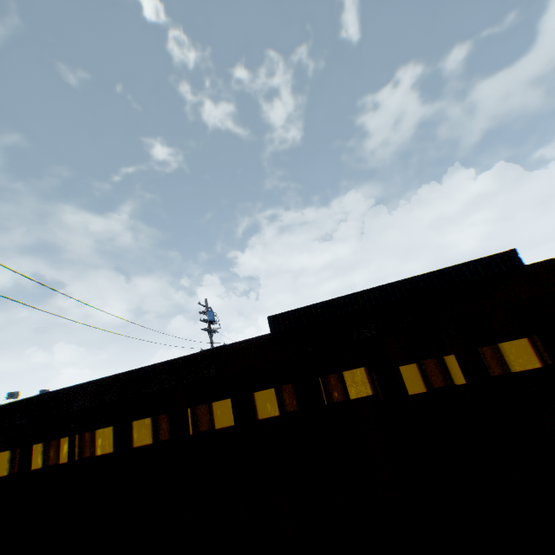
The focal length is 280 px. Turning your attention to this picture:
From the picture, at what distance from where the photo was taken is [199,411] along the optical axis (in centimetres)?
186

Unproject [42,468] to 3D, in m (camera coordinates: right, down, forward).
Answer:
(-1.68, 1.37, 1.98)

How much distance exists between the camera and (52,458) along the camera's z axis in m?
2.00

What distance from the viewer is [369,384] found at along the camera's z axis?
1.65 meters

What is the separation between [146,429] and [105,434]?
324 mm

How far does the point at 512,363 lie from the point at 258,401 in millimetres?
1462

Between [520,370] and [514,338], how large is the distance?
0.17 m

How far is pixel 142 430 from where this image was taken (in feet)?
6.20

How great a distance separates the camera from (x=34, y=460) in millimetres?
2010

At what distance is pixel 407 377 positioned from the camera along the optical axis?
162 centimetres

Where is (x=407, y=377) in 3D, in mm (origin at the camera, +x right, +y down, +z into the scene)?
(756, 584, 1617)

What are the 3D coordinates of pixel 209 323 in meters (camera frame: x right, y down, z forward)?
(-5.11, 3.48, 20.83)

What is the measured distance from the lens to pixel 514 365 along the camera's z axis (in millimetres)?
1517

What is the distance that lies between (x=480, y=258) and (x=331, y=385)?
584 inches

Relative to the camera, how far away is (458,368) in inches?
61.9

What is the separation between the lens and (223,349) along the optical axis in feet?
6.28
